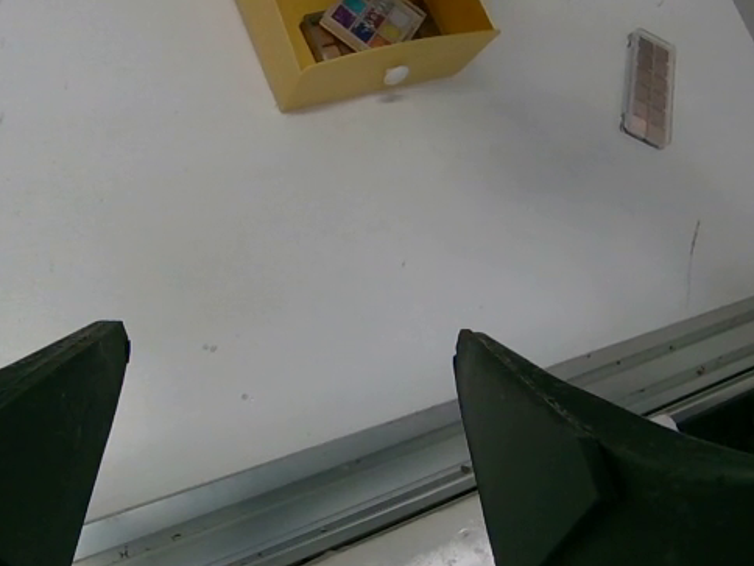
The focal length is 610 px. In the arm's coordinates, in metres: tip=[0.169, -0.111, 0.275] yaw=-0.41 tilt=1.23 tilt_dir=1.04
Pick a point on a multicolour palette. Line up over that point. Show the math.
Multicolour palette: at (368, 16)
Spot straight below the gripper: (172, 426)
Gap right in the image ≈ 0.131 m
Gap up in the image ≈ 0.335 m
Image right, in the arm's axes = (cos(yaw), sin(yaw)) = (cos(-0.41), sin(-0.41)) = (0.917, -0.399)
Image up, in the arm's axes = (-sin(yaw), cos(yaw)) = (0.399, 0.917)
Move = gap right * image right + gap up * image up = 0.131 * (0.917, -0.399) + 0.335 * (0.399, 0.917) = (0.254, 0.255) m
New position = tip + move = (0.169, -0.111) + (0.254, 0.255) = (0.423, 0.144) m
Distance to move = sqrt(0.254^2 + 0.255^2) = 0.360 m
Already lined up (within 0.02 m)? 0.360 >= 0.02, so no
